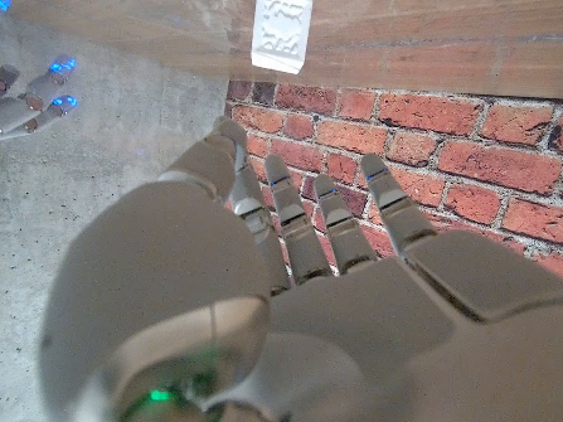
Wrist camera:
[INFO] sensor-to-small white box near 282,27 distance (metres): 0.270
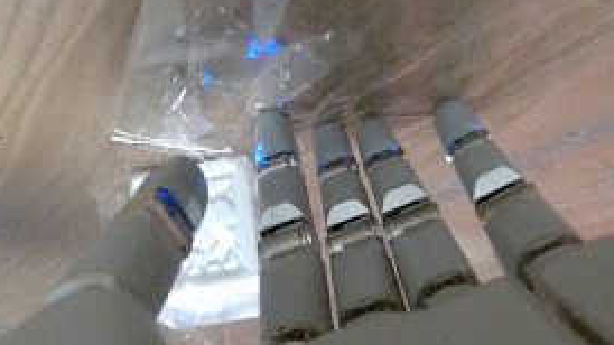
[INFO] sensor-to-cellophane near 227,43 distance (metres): 0.124
